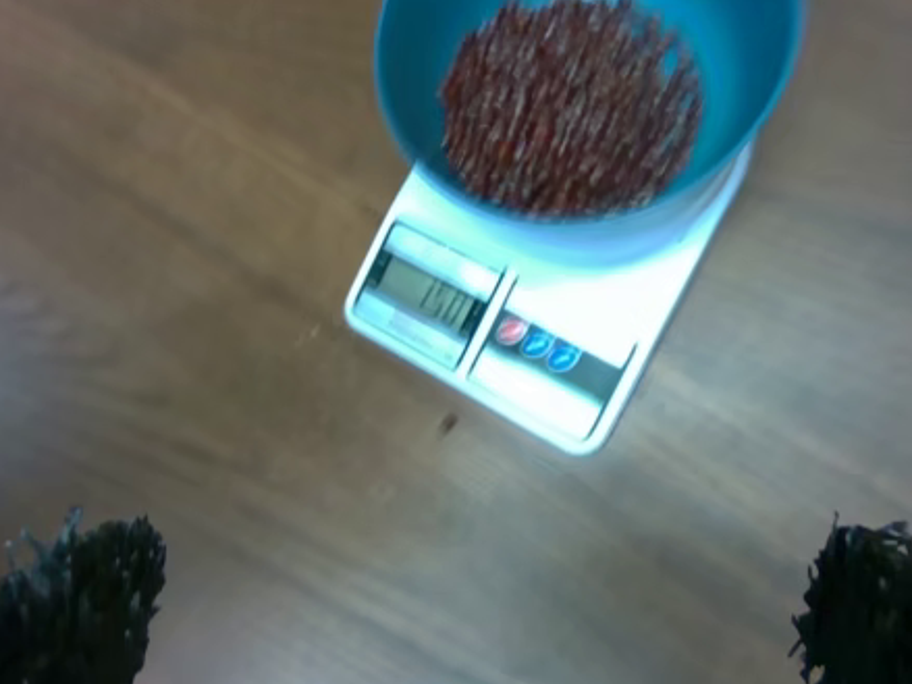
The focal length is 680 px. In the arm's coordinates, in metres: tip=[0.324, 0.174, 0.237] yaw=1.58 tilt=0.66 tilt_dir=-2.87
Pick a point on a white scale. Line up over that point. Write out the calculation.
White scale: at (524, 312)
Spot straight below the gripper: (594, 484)
Gap right in the picture ≈ -0.031 m
Gap up in the picture ≈ 0.083 m
Picture right, in the arm's axes = (cos(yaw), sin(yaw)) = (cos(1.58), sin(1.58)) = (-0.009, 1.000)
Picture up, in the arm's axes = (-sin(yaw), cos(yaw)) = (-1.000, -0.009)
Move = gap right × picture right + gap up × picture up = -0.031 × (-0.009, 1.000) + 0.083 × (-1.000, -0.009) = (-0.083, -0.032) m
Target = tip + move = (0.324, 0.174) + (-0.083, -0.032) = (0.241, 0.142) m
Distance to move = √((-0.083)² + (-0.032)²) = 0.089 m
Lined up to begin with (within 0.02 m)? 0.089 ≥ 0.02, so no
